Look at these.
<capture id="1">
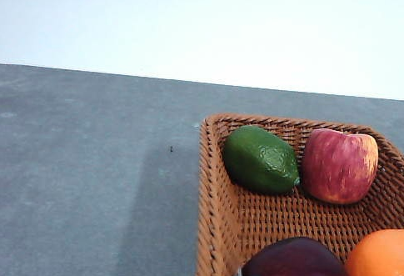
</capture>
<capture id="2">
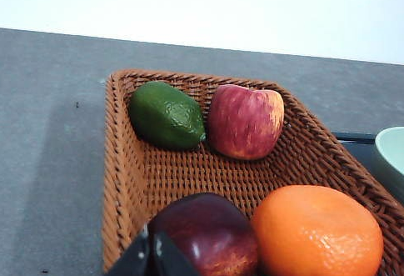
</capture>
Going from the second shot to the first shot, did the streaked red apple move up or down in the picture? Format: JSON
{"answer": "down"}
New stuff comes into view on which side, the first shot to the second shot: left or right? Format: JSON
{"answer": "right"}
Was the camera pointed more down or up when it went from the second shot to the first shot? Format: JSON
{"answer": "up"}
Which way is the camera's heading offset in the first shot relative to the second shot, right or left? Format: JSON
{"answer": "left"}
